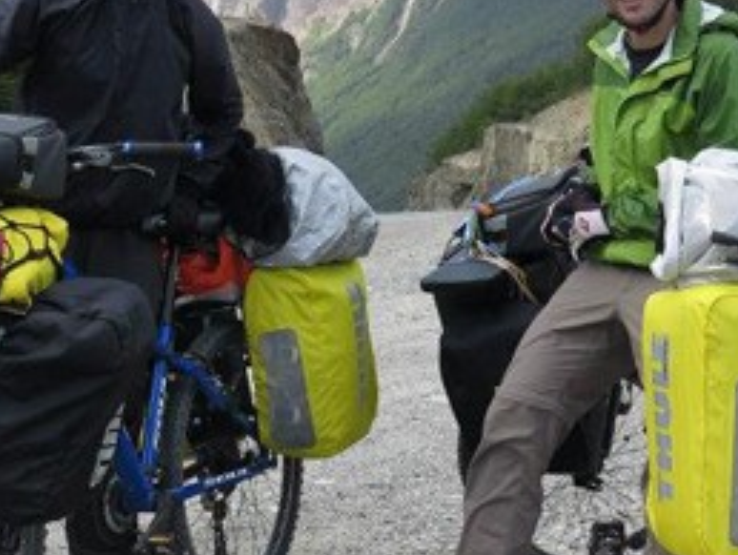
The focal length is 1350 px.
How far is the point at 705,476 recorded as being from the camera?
309 cm

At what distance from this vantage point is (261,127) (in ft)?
96.2

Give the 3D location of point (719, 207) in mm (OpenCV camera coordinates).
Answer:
(821, -164, 3112)

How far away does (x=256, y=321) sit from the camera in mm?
4318

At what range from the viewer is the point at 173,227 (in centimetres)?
409

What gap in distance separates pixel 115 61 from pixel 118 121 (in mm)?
178

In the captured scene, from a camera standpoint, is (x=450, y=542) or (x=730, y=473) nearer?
(x=730, y=473)

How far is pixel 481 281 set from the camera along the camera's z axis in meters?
4.16

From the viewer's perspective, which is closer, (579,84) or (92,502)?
(92,502)

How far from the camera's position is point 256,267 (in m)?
4.36

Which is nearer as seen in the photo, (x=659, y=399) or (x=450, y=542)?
(x=659, y=399)

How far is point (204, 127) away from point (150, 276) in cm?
58

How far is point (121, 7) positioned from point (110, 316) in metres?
1.19

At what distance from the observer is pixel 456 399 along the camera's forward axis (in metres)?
4.24

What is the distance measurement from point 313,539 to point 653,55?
252 centimetres

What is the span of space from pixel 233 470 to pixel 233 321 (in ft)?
1.59

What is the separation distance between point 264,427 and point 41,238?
123 cm

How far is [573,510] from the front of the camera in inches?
196

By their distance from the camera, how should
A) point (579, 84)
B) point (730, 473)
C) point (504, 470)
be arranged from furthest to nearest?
point (579, 84)
point (504, 470)
point (730, 473)

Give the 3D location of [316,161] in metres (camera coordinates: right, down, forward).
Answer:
(-0.17, -0.38, 4.44)

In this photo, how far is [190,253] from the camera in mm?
4260

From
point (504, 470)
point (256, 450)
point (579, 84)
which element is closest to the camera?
point (504, 470)

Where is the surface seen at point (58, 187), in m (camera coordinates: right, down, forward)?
(-0.78, -0.23, 3.44)
